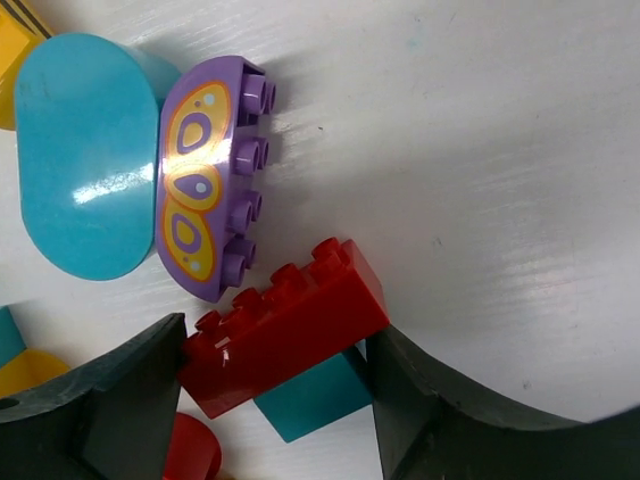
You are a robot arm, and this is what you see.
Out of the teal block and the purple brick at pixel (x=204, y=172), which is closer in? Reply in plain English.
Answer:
I'd say the purple brick.
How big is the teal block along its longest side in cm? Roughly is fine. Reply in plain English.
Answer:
3 centimetres or so.
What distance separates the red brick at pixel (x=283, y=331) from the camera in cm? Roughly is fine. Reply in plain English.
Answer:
About 12 centimetres.
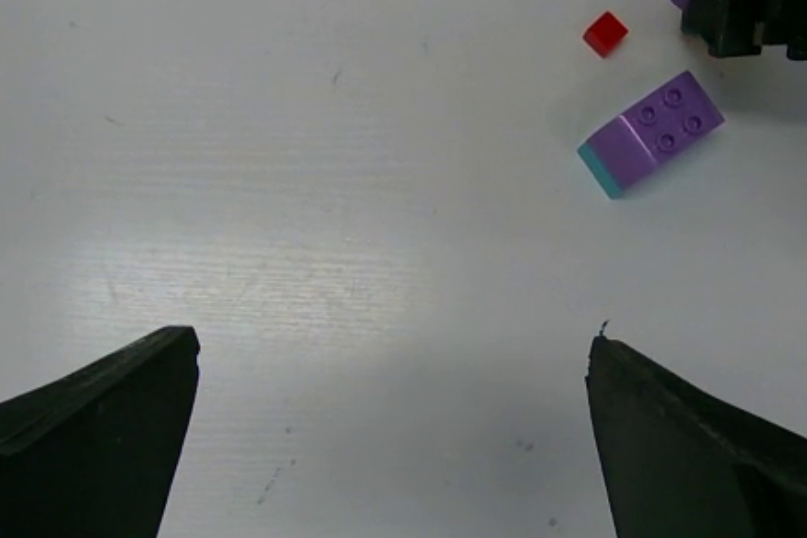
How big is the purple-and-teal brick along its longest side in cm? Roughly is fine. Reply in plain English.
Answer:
6 centimetres or so.
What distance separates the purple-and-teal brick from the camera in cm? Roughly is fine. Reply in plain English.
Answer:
About 34 centimetres.
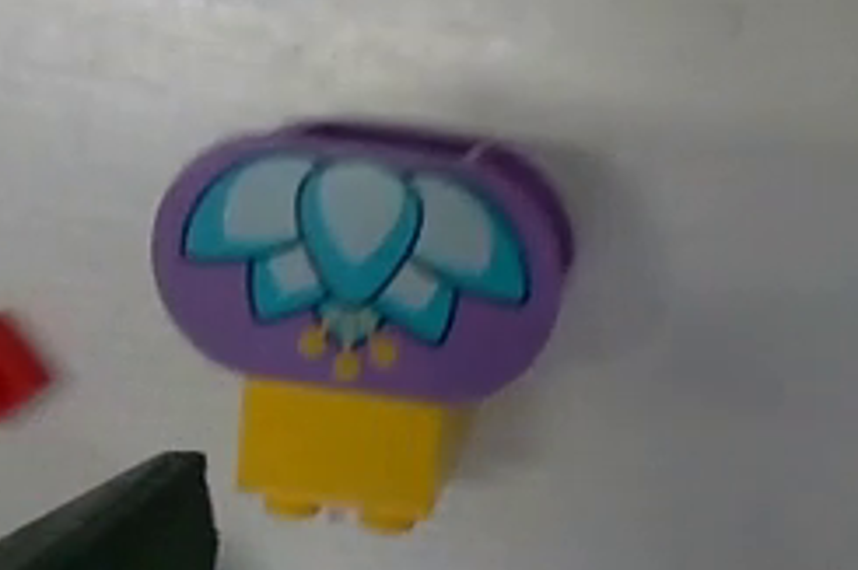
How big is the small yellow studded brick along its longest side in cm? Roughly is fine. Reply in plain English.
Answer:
3 centimetres or so.
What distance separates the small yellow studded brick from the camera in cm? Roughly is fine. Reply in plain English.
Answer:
About 21 centimetres.
